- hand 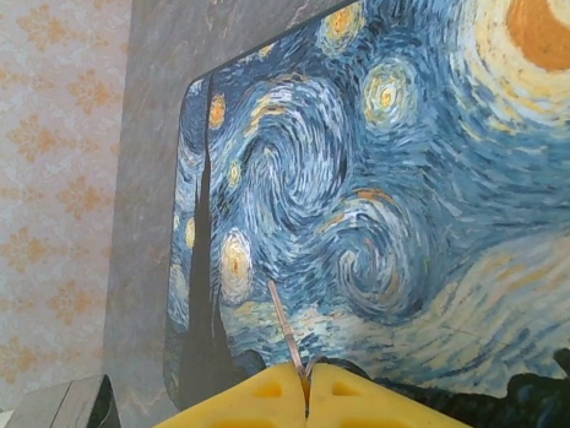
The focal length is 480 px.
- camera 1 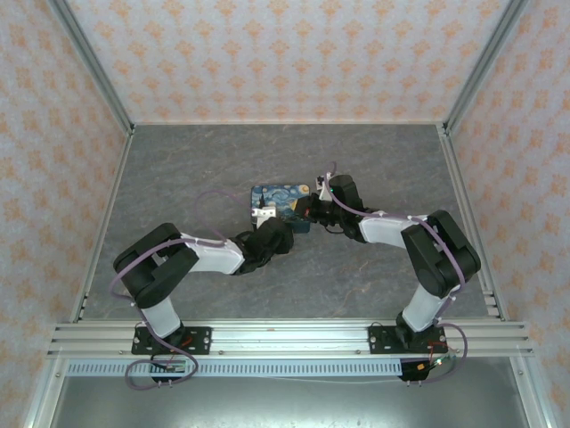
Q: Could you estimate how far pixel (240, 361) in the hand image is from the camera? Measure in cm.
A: 14.2 centimetres
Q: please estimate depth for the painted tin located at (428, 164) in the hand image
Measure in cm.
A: 8.7 centimetres
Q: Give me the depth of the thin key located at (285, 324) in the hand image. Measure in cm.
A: 12.3 centimetres
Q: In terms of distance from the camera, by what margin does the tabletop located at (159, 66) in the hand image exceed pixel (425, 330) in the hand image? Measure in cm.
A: 41.5 centimetres
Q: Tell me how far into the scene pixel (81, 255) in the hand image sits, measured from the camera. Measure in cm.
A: 66.5 centimetres
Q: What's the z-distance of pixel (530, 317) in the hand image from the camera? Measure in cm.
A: 6.8 centimetres
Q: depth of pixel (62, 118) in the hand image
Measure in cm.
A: 64.1 centimetres
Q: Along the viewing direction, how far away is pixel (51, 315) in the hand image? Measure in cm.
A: 65.2 centimetres
